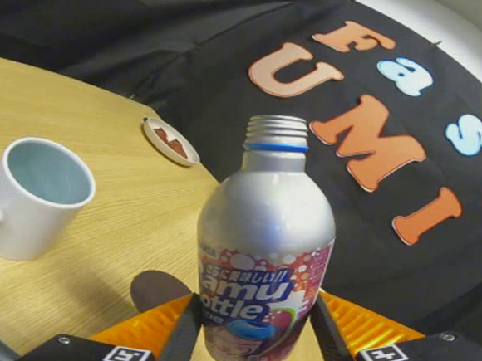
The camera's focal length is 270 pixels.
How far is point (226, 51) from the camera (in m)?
0.941
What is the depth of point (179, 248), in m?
0.388
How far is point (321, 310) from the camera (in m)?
0.122
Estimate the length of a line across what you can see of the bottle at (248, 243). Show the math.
Actual size ≈ 6.2 cm
Endpoints: (198, 243), (334, 243)
Size in the image = 334 - 198 = 136 px
